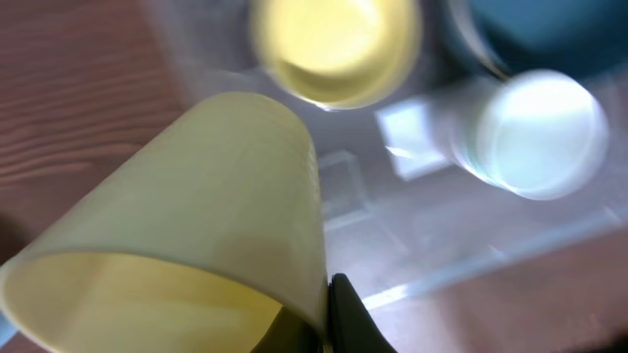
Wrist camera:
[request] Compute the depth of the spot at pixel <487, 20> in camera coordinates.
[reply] 27.9 centimeters
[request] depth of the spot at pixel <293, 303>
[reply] 7.1 centimeters
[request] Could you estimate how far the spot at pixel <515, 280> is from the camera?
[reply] 36.6 centimeters
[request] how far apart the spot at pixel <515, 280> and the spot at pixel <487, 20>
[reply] 28.5 centimeters
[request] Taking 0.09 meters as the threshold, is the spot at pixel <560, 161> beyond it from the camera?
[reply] yes
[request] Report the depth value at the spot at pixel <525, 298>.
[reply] 37.1 centimeters
